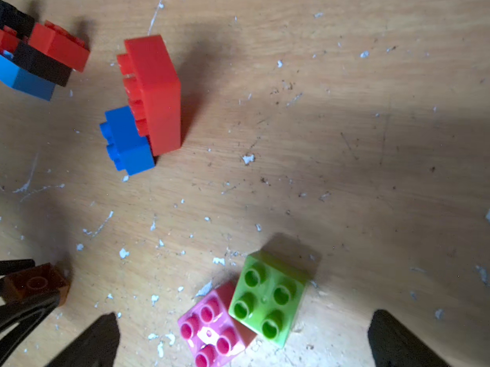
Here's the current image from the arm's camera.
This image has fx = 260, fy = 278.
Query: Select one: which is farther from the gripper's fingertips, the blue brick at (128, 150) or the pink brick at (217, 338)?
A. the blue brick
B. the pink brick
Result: A
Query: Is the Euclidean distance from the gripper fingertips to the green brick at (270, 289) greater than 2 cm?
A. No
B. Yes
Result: B
